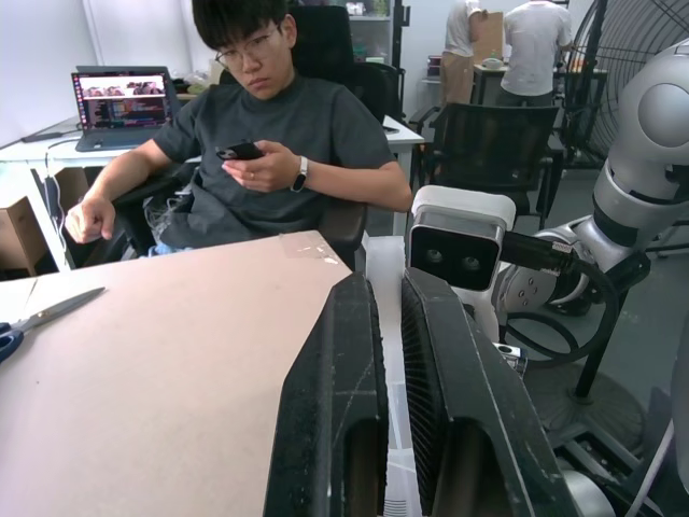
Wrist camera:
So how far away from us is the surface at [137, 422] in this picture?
Maybe 34.7 cm.

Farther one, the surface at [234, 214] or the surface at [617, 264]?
The surface at [234, 214] lies farther out.

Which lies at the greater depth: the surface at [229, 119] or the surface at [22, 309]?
The more distant is the surface at [229, 119].

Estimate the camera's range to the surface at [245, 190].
About 93.4 cm.

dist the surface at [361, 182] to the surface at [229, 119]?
Around 36.6 cm.

